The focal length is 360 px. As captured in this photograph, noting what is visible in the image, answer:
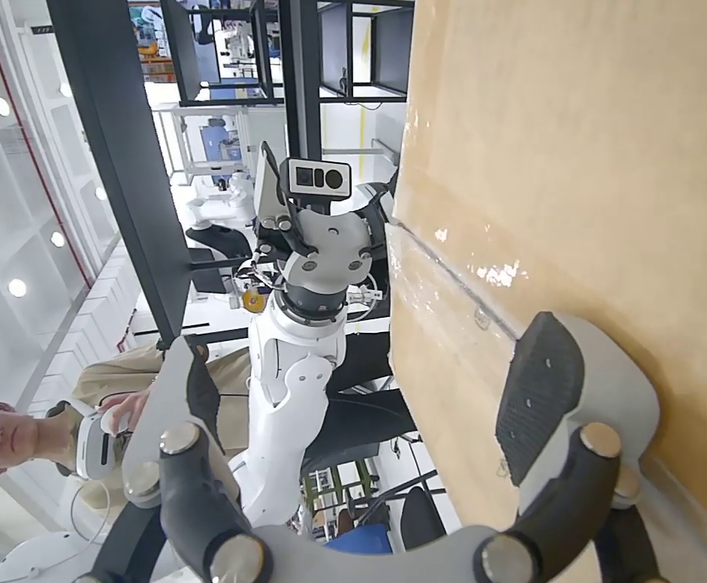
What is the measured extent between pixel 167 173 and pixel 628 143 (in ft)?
2.968

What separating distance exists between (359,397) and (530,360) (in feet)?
2.824

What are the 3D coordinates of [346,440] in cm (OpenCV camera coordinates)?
(-1.8, 36.5, 86.5)

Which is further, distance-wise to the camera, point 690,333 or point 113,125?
point 113,125

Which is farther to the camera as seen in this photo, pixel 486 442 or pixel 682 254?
pixel 486 442

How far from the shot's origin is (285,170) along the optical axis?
1.152 ft

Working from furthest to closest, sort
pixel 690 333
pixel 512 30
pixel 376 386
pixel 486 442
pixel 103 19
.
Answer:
pixel 376 386 → pixel 103 19 → pixel 486 442 → pixel 512 30 → pixel 690 333

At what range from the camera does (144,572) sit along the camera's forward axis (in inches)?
2.69

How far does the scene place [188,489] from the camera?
69 millimetres

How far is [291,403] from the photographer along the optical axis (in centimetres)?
40.6

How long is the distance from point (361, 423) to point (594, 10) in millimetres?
886

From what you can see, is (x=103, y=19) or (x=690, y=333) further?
(x=103, y=19)

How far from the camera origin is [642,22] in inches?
2.82

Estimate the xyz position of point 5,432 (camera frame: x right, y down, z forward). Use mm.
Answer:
(-746, 304, 807)

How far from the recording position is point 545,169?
99 mm

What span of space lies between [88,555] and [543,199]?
59.6cm

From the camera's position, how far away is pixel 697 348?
2.69 inches

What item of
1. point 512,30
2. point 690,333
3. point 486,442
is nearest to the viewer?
point 690,333

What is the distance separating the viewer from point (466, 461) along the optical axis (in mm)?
178

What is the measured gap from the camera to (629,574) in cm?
5.8

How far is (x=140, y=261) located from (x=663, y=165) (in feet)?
2.380

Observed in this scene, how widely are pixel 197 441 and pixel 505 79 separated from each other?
142 millimetres

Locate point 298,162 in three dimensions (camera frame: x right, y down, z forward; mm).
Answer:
(-53, -118, 355)
